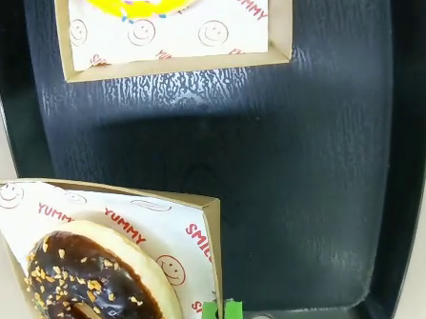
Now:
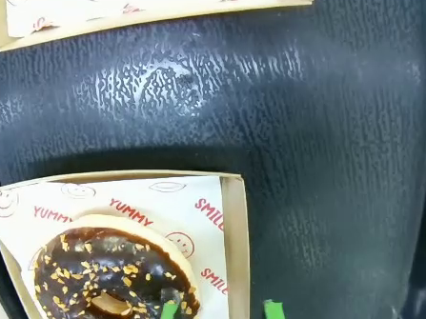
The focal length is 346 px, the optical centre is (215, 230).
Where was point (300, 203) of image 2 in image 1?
[285, 197]
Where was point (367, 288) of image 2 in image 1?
[340, 265]
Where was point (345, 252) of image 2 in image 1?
[321, 236]
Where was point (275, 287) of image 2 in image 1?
[267, 261]
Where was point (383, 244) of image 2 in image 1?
[351, 231]
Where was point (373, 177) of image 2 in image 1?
[341, 179]
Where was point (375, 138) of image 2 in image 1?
[342, 150]
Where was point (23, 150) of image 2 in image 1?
[78, 151]
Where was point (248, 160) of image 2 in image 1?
[247, 165]
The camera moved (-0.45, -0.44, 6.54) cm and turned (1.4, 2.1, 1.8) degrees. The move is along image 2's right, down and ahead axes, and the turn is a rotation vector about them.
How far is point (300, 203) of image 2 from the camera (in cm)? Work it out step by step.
Match in image 1: (285, 197)
Lens distortion: small
With the camera's turn undone = (285, 197) rotated by (-1.4, -2.1, -1.8) degrees = (271, 204)
Disparity in x = 271 - 300 = -29 px
Pixels from centre = 271 - 215 = 56 px
Depth = (focal length * move right - pixels from centre * move ahead) / disparity = (346 * (-0.45) - 56 * 6.54) / (-29) = (-155.7 - 366.24) / (-29) = -521.94 / (-29) = 18.0 cm
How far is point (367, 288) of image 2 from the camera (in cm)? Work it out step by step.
Match in image 1: (340, 265)
Lens distortion: too large to triangulate
Depth by eye ≈ 20.3 cm
